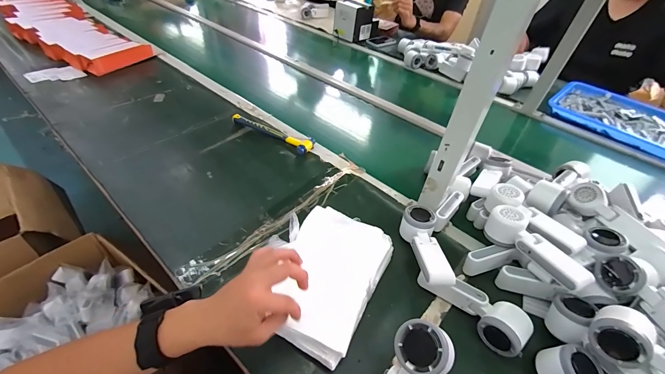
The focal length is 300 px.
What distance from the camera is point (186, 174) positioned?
0.679 m

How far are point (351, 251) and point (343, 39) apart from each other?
3.823 ft

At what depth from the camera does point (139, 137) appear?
749 millimetres

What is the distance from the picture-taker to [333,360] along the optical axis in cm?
39.7

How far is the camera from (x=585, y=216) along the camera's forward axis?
23.87 inches

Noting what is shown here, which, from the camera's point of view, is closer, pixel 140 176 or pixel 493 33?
pixel 493 33

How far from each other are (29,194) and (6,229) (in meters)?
0.137

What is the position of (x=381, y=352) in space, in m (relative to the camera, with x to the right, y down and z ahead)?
(0.070, 0.236, 0.428)

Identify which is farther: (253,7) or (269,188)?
(253,7)

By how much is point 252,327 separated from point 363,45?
134.8cm

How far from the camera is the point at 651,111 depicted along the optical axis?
3.395 ft

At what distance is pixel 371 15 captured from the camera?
1.337m

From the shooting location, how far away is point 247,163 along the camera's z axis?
0.709m

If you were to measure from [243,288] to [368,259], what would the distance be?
0.224 m

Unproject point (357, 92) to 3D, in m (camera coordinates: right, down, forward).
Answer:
(0.084, -0.317, 1.011)

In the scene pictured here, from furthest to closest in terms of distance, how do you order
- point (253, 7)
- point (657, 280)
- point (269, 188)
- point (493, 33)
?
point (253, 7)
point (269, 188)
point (657, 280)
point (493, 33)

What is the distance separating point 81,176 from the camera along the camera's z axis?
1524 mm

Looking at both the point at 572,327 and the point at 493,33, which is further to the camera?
the point at 572,327

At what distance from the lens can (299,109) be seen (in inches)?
92.88

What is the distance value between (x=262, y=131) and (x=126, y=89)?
1.561ft

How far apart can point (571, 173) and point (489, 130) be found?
0.510m

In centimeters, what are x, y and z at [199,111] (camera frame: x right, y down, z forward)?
(-37.8, -21.5, 85.2)

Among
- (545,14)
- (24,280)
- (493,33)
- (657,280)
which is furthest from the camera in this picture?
(545,14)
